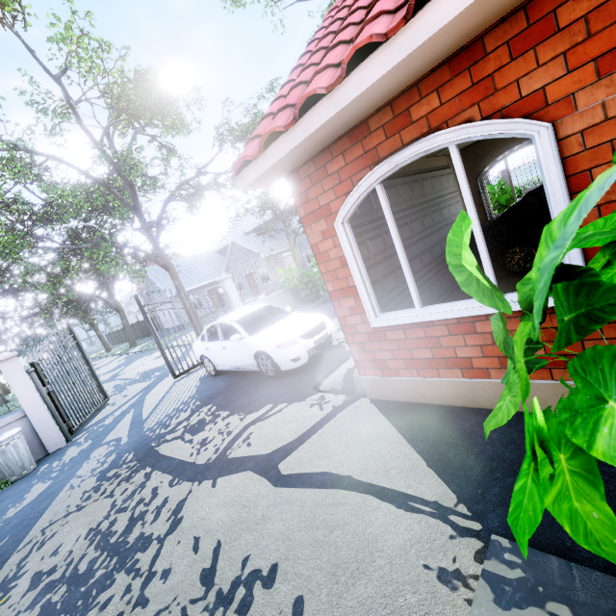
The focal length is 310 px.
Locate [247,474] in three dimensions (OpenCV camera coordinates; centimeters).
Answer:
(-72, 198, 367)

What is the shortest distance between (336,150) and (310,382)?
3.83 meters

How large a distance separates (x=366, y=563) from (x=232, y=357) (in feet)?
18.6

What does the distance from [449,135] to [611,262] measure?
1718 mm

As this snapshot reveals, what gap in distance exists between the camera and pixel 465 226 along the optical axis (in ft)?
3.13

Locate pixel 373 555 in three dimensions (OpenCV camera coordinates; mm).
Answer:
(468, 1760, 2188)

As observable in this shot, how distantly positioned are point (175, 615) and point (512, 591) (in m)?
2.34

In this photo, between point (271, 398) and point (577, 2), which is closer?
point (577, 2)

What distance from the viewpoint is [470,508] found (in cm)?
225

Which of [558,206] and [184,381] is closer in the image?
[558,206]

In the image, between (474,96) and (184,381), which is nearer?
(474,96)

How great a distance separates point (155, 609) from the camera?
2430 mm

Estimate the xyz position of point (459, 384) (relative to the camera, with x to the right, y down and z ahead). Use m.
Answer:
(1.62, 0.82, 3.29)

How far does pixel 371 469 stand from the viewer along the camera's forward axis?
2.99m

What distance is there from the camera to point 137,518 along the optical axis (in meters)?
3.66

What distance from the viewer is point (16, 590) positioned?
325 centimetres

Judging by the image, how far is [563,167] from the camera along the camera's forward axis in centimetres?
215

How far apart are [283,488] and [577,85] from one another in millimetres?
4038

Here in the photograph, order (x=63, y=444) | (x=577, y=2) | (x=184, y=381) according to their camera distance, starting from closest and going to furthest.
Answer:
(x=577, y=2) < (x=63, y=444) < (x=184, y=381)

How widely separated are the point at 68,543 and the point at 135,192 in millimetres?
16704

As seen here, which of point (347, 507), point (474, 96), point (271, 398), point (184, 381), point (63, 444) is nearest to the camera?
point (474, 96)

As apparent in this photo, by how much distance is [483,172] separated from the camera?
7375 mm

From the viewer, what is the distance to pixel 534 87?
2.10m
